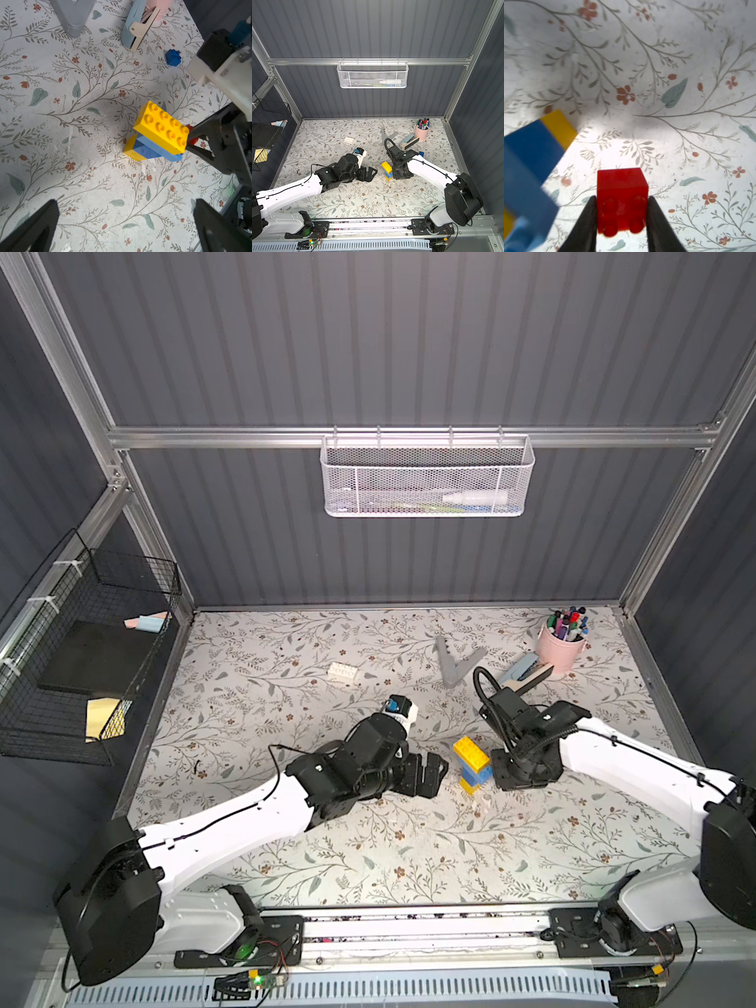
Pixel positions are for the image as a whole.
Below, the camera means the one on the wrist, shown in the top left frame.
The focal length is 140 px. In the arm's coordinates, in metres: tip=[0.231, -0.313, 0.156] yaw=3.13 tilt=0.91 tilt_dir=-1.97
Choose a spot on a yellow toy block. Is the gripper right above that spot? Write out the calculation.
Yellow toy block: at (159, 133)
Spot straight below the gripper: (85, 192)
Gap right in the image ≈ 0.054 m
Gap up in the image ≈ 0.061 m
Image right, in the arm's axes = (cos(yaw), sin(yaw)) = (cos(3.13), sin(3.13)) = (-1.000, 0.012)
Image up, in the arm's axes = (-sin(yaw), cos(yaw)) = (-0.012, -1.000)
Move = gap right · image right + gap up · image up = 0.054 · (-1.000, 0.012) + 0.061 · (-0.012, -1.000) = (-0.055, -0.060) m
Target = tip + move = (0.231, -0.313) + (-0.055, -0.060) = (0.176, -0.373) m
Length of the move = √((-0.055)² + (-0.060)²) = 0.081 m
Lined up (within 0.02 m)? 0.081 ≥ 0.02, so no
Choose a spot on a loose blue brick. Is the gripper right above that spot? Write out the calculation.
Loose blue brick: at (174, 57)
Spot straight below the gripper: (85, 192)
Gap right in the image ≈ 0.194 m
Gap up in the image ≈ 0.295 m
Image right, in the arm's axes = (cos(yaw), sin(yaw)) = (cos(3.13), sin(3.13)) = (-1.000, 0.012)
Image up, in the arm's axes = (-sin(yaw), cos(yaw)) = (-0.012, -1.000)
Move = gap right · image right + gap up · image up = 0.194 · (-1.000, 0.012) + 0.295 · (-0.012, -1.000) = (-0.198, -0.293) m
Target = tip + move = (0.231, -0.313) + (-0.198, -0.293) = (0.033, -0.606) m
Length of the move = √((-0.198)² + (-0.293)²) = 0.354 m
Lined up (within 0.02 m)? 0.354 ≥ 0.02, so no
